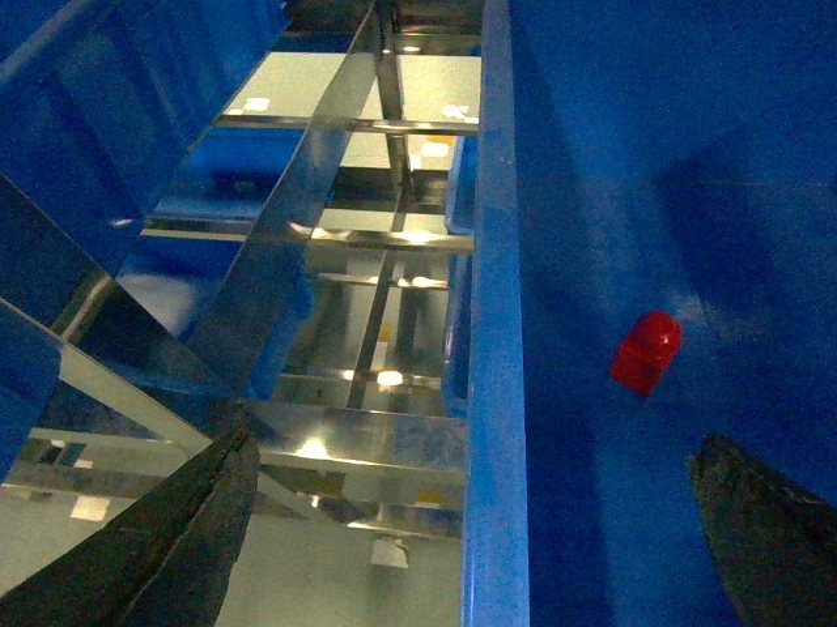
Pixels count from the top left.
the red block at <646, 352> axial distance ahead of gripper ... 0.204m
left or right from the gripper to the red block at <646, 352> ... right
